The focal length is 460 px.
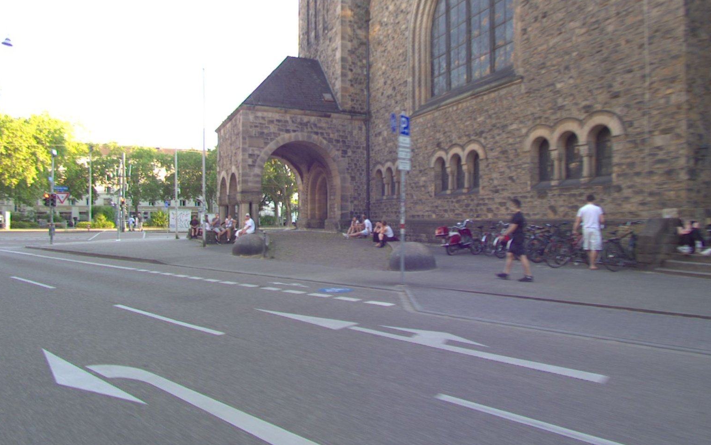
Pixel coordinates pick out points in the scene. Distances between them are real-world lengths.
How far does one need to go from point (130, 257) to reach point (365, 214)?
495 inches

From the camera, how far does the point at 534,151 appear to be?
15.7 m

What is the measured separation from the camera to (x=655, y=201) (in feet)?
39.7

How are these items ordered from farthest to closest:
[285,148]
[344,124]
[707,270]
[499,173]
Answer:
[285,148] → [344,124] → [499,173] → [707,270]

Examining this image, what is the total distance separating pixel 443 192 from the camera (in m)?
20.3

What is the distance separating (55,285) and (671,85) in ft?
49.4

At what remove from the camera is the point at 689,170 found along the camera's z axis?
11.5 metres

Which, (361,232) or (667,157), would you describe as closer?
(667,157)

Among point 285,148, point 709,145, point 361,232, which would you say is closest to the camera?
point 709,145

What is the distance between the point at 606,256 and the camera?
1105 cm

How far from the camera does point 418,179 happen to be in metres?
21.5

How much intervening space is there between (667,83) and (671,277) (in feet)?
16.0

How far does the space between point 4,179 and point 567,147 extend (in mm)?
70671

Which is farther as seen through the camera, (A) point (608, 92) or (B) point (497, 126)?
(B) point (497, 126)

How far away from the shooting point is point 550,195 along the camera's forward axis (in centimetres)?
1498

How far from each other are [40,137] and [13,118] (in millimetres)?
8908

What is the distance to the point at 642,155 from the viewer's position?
1237 cm

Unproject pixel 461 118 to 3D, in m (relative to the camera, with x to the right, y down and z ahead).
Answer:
(4.22, -4.03, 18.62)

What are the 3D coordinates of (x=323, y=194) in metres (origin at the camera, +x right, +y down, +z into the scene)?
(-2.07, -1.71, 29.25)

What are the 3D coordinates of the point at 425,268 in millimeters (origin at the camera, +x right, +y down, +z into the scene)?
(1809, 1162, 12289)

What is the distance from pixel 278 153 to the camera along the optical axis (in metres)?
29.0

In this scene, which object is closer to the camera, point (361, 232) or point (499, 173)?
point (499, 173)

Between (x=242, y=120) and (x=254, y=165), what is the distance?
220cm
